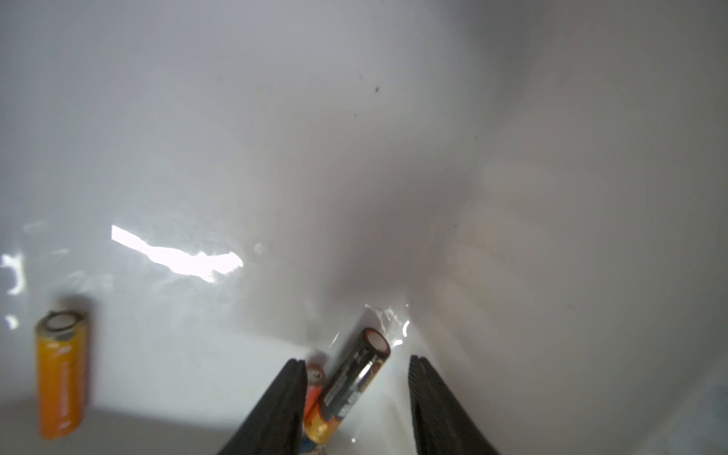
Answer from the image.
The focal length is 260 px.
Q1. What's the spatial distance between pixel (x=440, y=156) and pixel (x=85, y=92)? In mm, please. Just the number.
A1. 100

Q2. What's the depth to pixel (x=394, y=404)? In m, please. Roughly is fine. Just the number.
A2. 0.13

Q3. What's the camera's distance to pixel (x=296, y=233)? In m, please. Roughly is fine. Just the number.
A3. 0.09

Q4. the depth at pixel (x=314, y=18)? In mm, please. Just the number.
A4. 67

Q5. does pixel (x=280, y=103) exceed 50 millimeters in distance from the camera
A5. Yes.

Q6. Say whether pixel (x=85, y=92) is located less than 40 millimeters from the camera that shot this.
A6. No.

